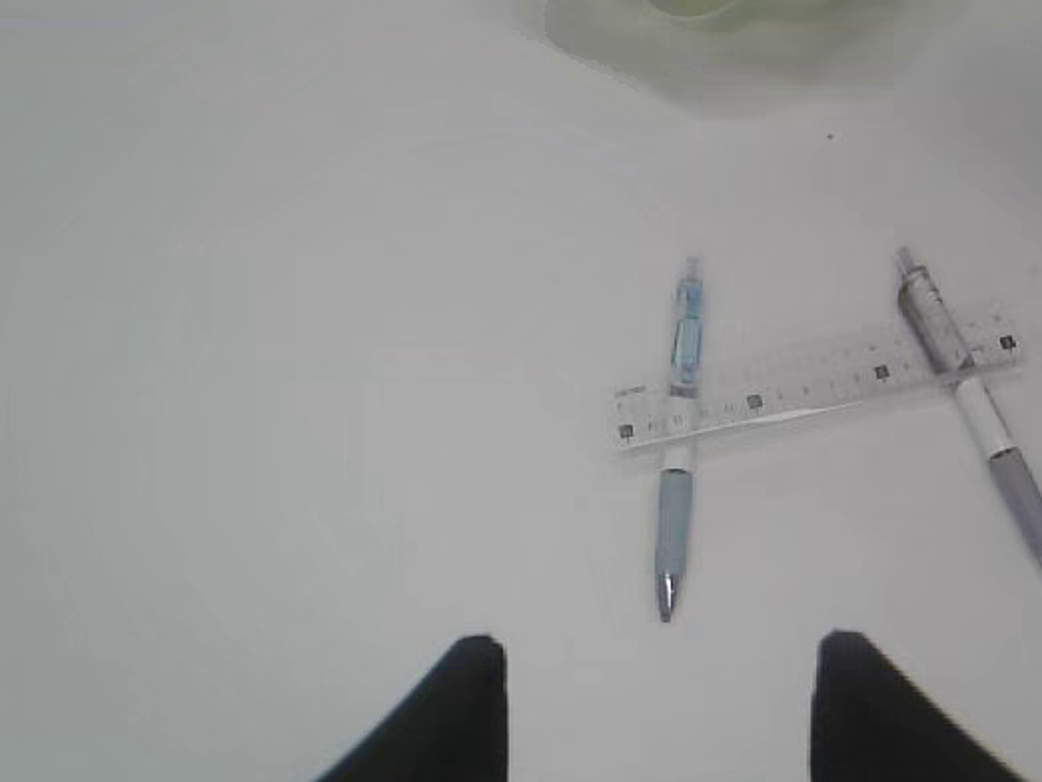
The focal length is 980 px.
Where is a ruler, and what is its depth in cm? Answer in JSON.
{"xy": [801, 380], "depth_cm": 37.4}
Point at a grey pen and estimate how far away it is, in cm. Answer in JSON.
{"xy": [929, 318], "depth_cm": 38.4}
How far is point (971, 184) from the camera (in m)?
0.418
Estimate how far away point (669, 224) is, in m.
0.417
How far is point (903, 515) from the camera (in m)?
0.363
